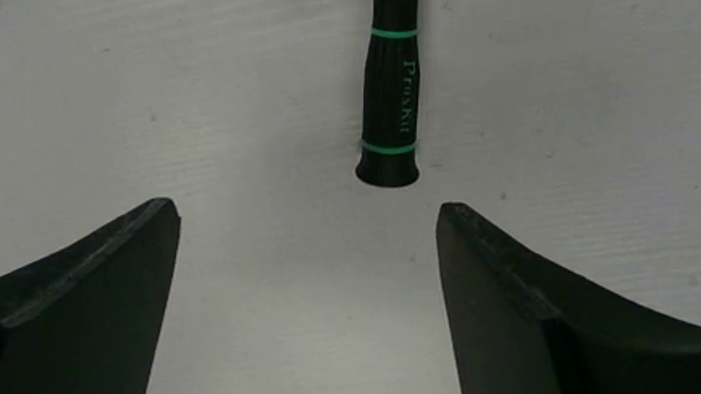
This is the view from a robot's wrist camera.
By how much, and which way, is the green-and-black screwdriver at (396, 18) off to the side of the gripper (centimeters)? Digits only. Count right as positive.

2.4

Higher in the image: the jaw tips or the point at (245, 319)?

the jaw tips

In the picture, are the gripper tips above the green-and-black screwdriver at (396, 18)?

no

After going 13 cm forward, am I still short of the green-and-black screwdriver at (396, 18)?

no

